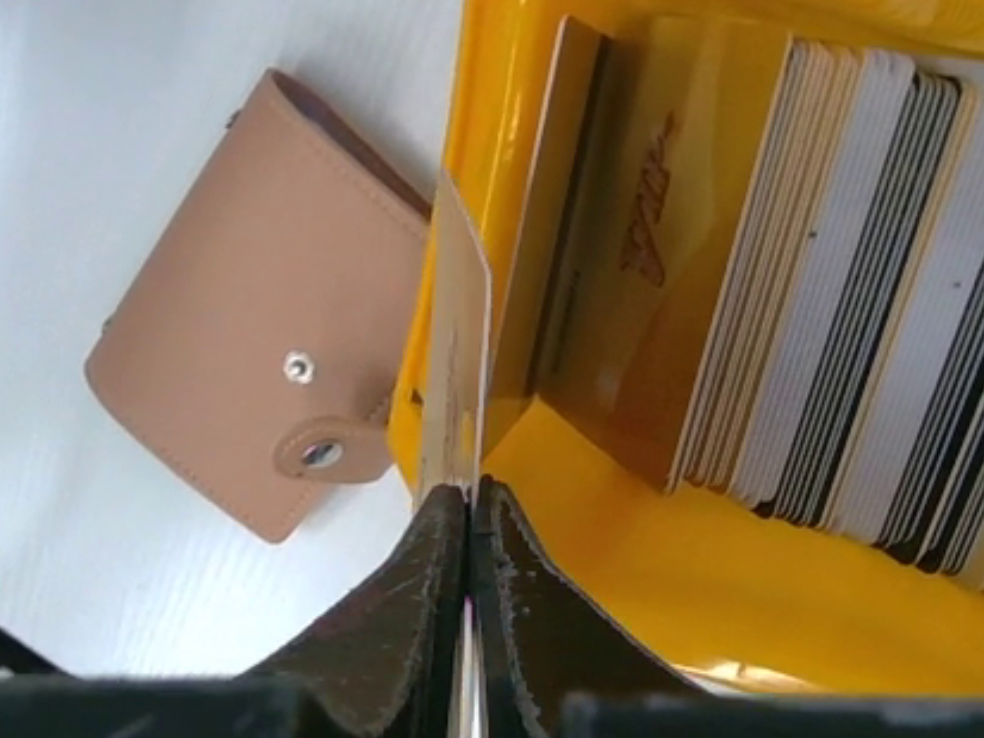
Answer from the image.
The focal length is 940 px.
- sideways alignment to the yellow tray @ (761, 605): 4.9 cm to the right.
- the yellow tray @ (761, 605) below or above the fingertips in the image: Below.
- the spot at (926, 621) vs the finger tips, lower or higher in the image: Lower.
